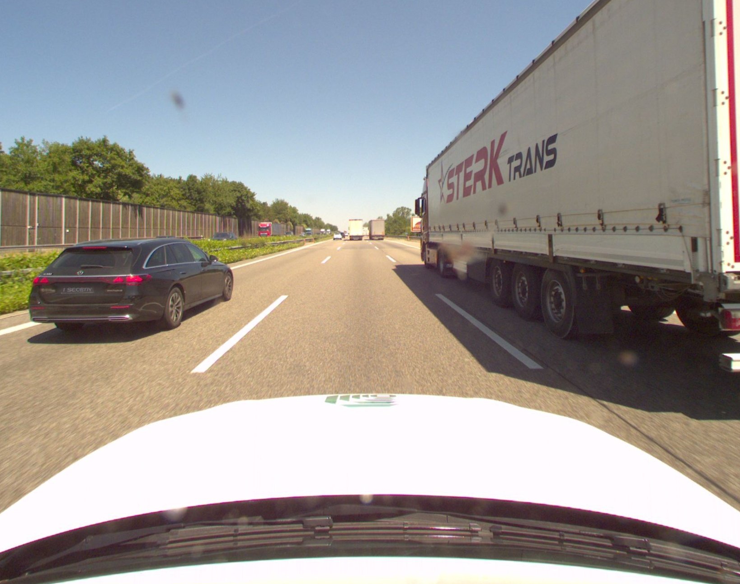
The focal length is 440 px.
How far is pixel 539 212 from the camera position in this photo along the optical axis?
6.47m

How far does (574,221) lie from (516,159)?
210cm

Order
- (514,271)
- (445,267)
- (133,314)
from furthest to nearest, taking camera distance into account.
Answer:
1. (445,267)
2. (514,271)
3. (133,314)

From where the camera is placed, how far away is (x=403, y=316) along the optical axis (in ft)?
26.4

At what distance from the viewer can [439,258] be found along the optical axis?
15131 mm

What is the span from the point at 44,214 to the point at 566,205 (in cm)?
4588

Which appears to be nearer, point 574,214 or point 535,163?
point 574,214

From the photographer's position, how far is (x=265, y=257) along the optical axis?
2861 cm

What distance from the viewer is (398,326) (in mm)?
7226

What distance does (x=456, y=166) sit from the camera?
1143 centimetres

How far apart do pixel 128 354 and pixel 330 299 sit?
16.3 feet

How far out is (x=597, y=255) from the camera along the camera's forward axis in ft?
16.3

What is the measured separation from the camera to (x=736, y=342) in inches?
238

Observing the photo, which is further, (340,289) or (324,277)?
(324,277)

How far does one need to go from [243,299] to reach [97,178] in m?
55.1

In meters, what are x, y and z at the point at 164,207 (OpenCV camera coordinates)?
(-33.19, -13.46, 68.42)

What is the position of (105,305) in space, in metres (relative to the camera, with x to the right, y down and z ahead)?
(-3.23, 0.15, 5.32)

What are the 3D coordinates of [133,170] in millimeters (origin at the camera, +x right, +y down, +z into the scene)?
(-28636, -14469, 50536)

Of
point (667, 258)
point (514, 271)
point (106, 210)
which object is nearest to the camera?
point (667, 258)

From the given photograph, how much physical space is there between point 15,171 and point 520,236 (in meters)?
49.4

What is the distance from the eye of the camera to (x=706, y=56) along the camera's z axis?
10.5 feet

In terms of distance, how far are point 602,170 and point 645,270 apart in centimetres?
121

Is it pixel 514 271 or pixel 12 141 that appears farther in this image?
pixel 12 141
